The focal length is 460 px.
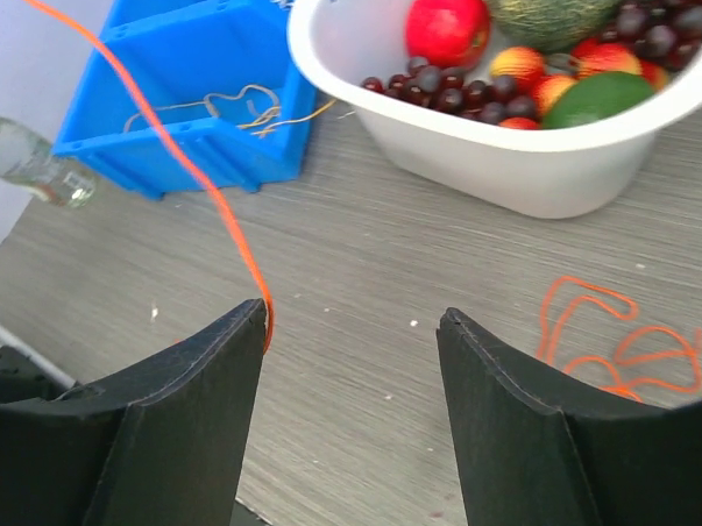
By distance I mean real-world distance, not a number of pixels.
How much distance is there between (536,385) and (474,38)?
38.5cm

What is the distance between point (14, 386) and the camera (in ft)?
1.501

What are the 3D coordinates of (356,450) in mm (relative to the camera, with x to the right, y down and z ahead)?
(5, 145, 351)

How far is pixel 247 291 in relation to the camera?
443 millimetres

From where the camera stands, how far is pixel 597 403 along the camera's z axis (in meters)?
0.072

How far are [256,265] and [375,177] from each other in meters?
0.144

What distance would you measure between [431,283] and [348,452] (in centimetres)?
14.9

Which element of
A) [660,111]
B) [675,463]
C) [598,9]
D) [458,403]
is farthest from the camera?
[598,9]

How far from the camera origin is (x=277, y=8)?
17.58 inches

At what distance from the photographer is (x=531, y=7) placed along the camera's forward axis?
13.47 inches

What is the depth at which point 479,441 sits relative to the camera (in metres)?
0.100

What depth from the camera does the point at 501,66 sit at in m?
0.340

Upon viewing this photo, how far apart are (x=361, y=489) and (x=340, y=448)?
3.3 cm

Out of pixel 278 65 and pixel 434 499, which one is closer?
pixel 434 499

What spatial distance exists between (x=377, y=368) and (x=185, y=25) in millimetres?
388

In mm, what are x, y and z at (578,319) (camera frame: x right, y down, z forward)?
(165, 41, 327)

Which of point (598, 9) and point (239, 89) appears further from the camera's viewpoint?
point (239, 89)

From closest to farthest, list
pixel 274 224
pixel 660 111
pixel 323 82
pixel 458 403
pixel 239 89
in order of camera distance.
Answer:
1. pixel 458 403
2. pixel 660 111
3. pixel 323 82
4. pixel 274 224
5. pixel 239 89

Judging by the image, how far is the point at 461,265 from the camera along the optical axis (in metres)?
0.374

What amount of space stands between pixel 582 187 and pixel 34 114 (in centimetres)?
74.6

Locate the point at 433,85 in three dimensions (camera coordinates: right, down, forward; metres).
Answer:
(0.063, -0.135, 0.345)

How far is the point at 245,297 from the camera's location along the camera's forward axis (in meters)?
0.441

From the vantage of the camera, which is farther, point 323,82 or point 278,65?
point 278,65
